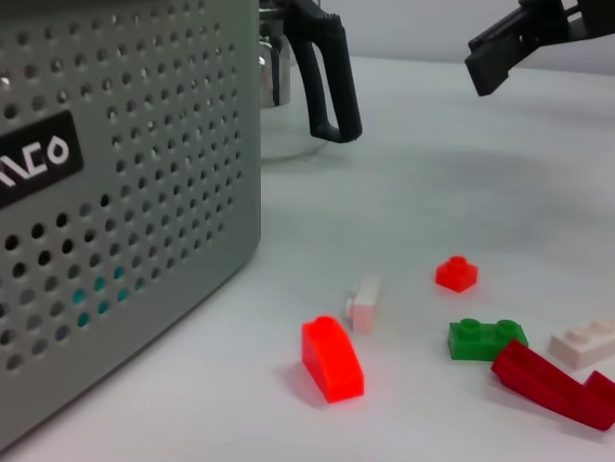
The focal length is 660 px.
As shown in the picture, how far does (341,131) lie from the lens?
49.8 centimetres

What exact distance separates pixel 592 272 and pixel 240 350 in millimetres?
197

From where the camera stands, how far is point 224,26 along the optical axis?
29.5cm

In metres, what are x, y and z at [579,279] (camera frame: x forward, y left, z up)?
(0.355, -0.145, -0.026)

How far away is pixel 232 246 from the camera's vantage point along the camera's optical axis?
13.35 inches

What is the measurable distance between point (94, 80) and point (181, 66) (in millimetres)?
49

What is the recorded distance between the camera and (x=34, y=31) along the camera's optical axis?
20.7 centimetres

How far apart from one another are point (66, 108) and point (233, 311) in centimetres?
13.9

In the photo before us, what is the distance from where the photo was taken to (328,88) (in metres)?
0.537

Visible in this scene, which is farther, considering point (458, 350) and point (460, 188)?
point (460, 188)

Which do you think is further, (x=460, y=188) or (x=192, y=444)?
(x=460, y=188)

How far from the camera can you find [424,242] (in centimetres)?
39.6

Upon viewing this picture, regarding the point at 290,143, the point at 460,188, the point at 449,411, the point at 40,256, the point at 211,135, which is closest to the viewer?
the point at 40,256

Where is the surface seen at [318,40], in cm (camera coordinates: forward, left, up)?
(47.5, -0.8, 13.6)

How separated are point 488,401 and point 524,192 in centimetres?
23.4

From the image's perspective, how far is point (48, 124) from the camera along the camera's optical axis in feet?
0.720

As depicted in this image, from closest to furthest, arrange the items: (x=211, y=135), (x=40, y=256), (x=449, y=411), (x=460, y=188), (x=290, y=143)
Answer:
(x=40, y=256) < (x=449, y=411) < (x=211, y=135) < (x=460, y=188) < (x=290, y=143)

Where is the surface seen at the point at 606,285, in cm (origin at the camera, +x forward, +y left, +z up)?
(34.8, -15.6, -2.9)

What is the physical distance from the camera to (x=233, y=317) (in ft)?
1.061

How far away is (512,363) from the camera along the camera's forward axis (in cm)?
26.7

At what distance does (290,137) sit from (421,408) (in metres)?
0.342

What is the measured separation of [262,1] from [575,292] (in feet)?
0.990

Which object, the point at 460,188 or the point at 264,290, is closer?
the point at 264,290
